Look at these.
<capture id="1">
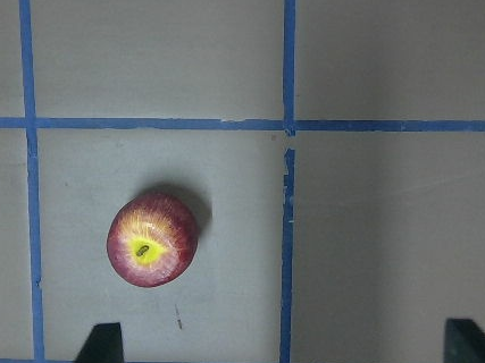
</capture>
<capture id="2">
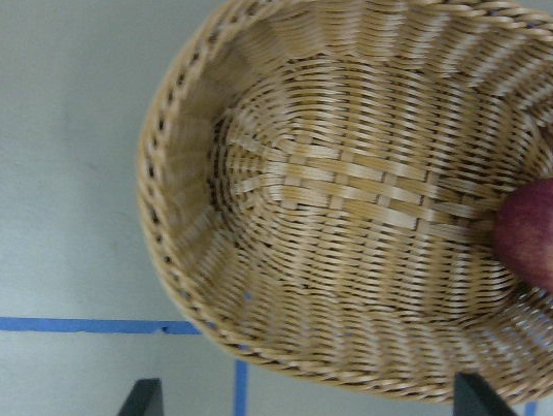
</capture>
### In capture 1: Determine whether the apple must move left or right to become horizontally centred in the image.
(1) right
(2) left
1

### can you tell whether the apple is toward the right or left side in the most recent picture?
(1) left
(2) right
2

